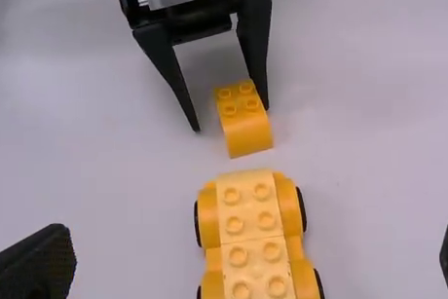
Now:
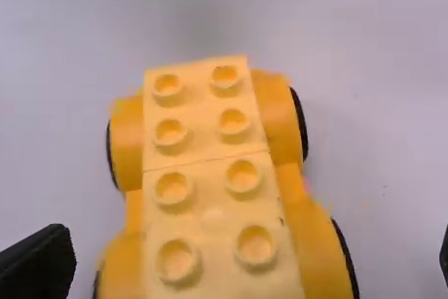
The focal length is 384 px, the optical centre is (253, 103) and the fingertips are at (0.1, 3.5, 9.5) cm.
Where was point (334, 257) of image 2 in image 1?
[314, 292]
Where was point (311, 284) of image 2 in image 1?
out of view
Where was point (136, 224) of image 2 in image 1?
[217, 271]
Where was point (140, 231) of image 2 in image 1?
[220, 275]
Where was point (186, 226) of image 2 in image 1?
[244, 275]
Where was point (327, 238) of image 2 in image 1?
[311, 281]
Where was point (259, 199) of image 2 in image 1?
[279, 262]
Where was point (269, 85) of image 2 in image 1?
[284, 186]
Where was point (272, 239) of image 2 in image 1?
[284, 283]
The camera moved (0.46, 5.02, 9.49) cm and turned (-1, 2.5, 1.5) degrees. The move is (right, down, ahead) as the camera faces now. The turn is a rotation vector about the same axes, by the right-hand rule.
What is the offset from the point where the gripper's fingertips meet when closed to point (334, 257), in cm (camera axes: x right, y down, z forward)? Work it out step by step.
Match in image 1: (314, 292)
Lens distortion: small
With the camera's turn undone = (314, 292) rotated by (1, -2.5, -1.5) degrees = (301, 281)
Shift in x = 301 - 334 = -33 px
Pixels from centre = 301 - 253 = 48 px
Depth = (focal length * move right - pixels from centre * move ahead) / shift = (384 * 0.46 - 48 * 9.49) / (-33) = (176.64 - 455.52) / (-33) = -278.88 / (-33) = 8.5 cm
Right of the camera = (x - centre x) * depth / focal length = (334 - 253) * 8.5 / 384 = 1.8 cm
Down from the camera = (y - centre y) * depth / focal length = (257 - 103) * 8.5 / 384 = 3.4 cm
From the fingertips = (right, down, depth) - fingertips = (1.8, 3.4, 8.5) - (0.1, 3.5, 9.5) = (1.7, -0.1, -1.0) cm
Between the fingers? yes
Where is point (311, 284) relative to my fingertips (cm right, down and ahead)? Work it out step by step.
Match in image 1: out of view, so can't triangulate
Depth: about 8.2 cm
Right of the camera = (x - centre x) * depth / focal length = (311 - 253) * 8.2 / 384 = 1.2 cm
Down from the camera = (y - centre y) * depth / focal length = (284 - 103) * 8.2 / 384 = 3.9 cm
From the fingertips = (right, down, depth) - fingertips = (1.2, 3.9, 8.2) - (0.1, 3.5, 9.5) = (1.1, 0.4, -1.3) cm
Between the fingers? yes
